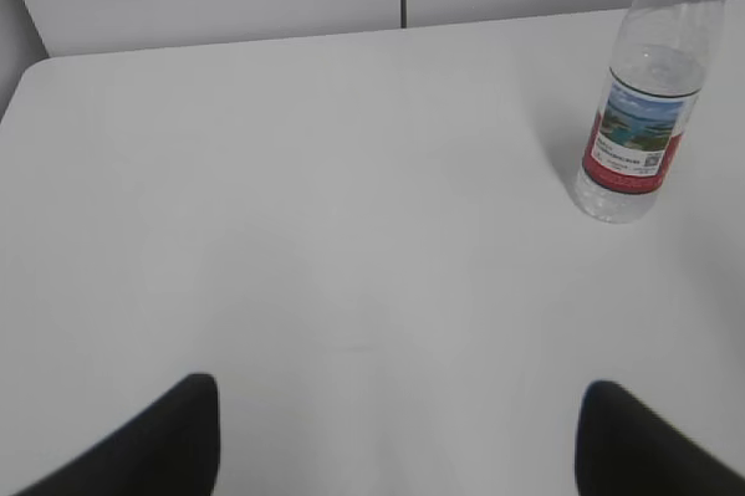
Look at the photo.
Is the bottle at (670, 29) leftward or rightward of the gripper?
right
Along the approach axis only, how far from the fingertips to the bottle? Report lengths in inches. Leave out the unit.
12.0
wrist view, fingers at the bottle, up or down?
up
